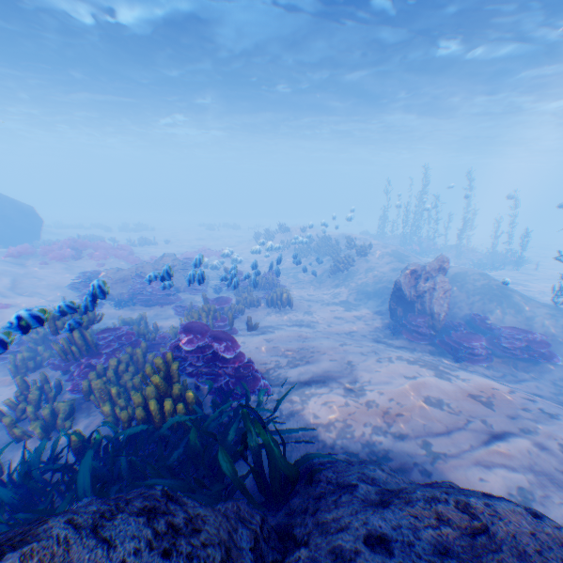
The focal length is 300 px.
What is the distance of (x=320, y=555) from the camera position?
221 cm

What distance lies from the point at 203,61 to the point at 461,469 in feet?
74.0

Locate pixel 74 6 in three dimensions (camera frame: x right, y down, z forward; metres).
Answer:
(-9.12, -12.17, 13.10)

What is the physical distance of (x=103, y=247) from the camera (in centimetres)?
1994

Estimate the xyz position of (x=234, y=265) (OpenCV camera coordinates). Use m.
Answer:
(-1.60, -0.56, 10.26)

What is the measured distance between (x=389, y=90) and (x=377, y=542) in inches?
1048

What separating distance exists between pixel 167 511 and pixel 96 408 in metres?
5.15

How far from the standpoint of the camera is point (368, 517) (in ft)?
8.11

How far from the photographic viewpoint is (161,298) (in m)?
13.6

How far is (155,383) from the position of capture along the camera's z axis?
4735mm

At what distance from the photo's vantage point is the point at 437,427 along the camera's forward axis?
181 inches

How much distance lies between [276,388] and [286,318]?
6.65 metres

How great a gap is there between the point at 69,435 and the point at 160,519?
3534mm

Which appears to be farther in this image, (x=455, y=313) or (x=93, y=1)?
(x=93, y=1)

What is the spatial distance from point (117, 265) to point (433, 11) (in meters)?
20.7

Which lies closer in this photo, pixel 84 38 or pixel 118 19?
pixel 118 19

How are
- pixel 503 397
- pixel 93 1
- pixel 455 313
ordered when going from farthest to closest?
pixel 93 1
pixel 455 313
pixel 503 397

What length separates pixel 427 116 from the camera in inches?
1121

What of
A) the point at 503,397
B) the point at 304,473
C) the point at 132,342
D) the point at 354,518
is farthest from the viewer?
the point at 132,342

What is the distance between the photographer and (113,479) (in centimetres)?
366

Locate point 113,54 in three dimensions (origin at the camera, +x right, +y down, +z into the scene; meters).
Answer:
(-9.97, -13.51, 17.65)

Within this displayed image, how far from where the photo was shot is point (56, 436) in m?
4.82

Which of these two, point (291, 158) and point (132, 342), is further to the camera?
point (291, 158)
